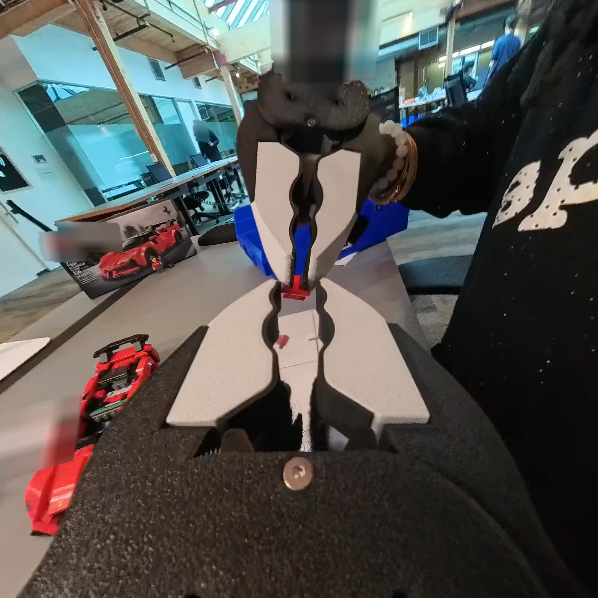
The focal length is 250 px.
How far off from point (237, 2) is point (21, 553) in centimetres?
779.7

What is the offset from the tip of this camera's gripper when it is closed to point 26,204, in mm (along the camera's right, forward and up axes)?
(-4172, 3703, 1441)

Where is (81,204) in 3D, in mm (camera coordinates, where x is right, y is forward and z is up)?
(-3950, 4548, 1719)

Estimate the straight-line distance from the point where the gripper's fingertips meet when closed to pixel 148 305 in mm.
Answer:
437

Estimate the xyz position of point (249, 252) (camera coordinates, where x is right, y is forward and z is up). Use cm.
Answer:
(-8.8, 44.9, 8.3)

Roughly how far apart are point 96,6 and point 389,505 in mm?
5572

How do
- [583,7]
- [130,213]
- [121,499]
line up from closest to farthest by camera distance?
[121,499] < [583,7] < [130,213]

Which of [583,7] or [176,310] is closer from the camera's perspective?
[583,7]

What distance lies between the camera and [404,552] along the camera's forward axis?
0.132 feet

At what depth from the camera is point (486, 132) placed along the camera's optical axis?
0.827 feet

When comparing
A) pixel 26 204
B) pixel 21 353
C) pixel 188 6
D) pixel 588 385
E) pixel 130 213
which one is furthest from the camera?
pixel 188 6

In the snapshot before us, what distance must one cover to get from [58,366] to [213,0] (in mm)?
7430

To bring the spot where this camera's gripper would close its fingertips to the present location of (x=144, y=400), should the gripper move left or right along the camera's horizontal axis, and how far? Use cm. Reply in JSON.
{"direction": "left", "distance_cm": 4.2}

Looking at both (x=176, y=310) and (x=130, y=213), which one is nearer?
(x=176, y=310)

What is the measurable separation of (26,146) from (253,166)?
6092 millimetres

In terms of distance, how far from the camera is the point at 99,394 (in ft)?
0.877

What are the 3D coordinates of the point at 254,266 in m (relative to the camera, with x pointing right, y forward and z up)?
(-0.089, 0.506, 0.066)

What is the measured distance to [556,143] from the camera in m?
0.139

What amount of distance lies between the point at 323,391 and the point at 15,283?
5421mm

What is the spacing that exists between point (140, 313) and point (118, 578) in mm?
490

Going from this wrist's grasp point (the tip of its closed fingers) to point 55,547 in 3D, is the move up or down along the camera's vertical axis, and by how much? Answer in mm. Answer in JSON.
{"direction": "down", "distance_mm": 52}

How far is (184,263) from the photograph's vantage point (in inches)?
24.85

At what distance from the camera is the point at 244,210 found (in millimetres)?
518

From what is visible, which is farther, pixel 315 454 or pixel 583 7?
pixel 583 7

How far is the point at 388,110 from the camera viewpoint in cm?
204.6

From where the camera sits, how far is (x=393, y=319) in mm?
282

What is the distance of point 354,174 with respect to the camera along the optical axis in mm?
152
